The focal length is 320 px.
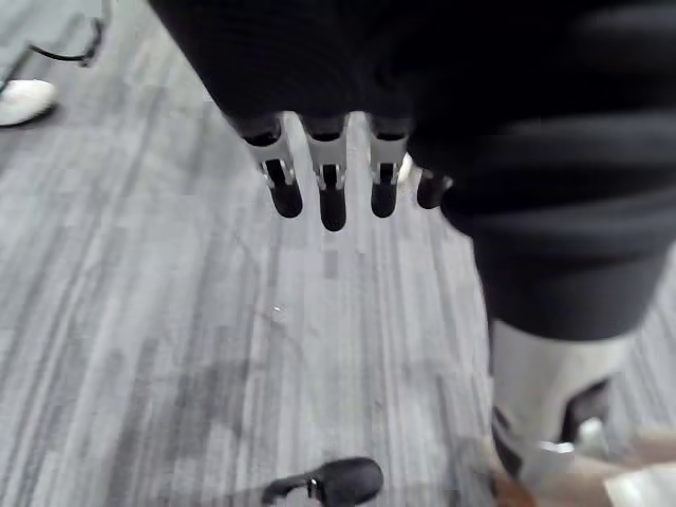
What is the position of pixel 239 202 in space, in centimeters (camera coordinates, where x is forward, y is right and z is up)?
(72.8, -24.7, 14.2)

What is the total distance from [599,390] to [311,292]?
54.2cm

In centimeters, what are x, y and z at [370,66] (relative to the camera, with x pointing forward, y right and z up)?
(5.6, 0.4, 3.5)

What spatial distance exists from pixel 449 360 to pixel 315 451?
0.950 feet

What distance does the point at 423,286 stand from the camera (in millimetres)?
679

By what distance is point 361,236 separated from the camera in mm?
721

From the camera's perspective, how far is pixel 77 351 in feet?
1.751

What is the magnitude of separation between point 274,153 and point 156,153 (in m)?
0.809

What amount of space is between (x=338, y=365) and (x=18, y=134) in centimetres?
92.3

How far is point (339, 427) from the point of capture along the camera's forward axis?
531 mm

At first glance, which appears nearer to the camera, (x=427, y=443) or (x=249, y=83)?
(x=249, y=83)

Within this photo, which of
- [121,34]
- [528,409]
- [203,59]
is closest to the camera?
[203,59]

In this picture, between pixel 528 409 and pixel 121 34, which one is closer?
pixel 528 409

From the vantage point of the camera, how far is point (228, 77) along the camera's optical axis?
7.0 centimetres

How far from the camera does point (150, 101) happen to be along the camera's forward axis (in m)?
0.856

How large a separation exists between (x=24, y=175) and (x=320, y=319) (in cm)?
72.7

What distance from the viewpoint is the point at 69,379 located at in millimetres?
509

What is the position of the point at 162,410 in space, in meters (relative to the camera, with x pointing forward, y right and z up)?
(0.508, -0.294, -0.231)

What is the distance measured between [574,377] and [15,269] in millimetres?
849

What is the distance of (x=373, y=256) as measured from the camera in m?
0.699

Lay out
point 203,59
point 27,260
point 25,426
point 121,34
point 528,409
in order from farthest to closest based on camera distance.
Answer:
point 121,34
point 27,260
point 25,426
point 528,409
point 203,59

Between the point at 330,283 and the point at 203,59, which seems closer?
the point at 203,59

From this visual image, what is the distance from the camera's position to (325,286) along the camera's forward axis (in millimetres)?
650
